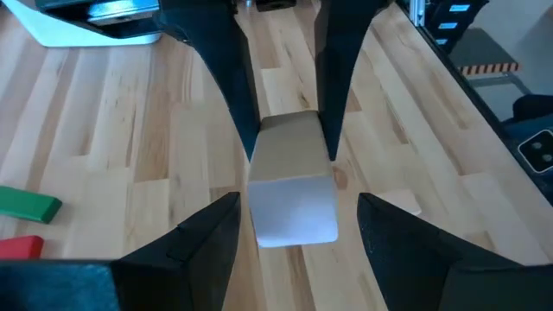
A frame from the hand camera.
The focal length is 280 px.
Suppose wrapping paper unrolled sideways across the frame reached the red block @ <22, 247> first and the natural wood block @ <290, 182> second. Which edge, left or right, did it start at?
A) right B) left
B
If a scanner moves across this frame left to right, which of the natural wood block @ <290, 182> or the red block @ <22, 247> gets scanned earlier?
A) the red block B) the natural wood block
A
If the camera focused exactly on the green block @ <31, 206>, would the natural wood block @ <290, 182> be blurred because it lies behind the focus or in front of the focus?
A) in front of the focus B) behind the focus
A
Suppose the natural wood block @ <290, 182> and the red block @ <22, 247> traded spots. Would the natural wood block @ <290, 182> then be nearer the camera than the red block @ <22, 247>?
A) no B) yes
A
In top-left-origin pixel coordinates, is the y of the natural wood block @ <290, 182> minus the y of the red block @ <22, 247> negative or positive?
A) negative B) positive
A
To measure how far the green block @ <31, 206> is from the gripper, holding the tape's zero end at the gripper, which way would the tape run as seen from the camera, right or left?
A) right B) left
B
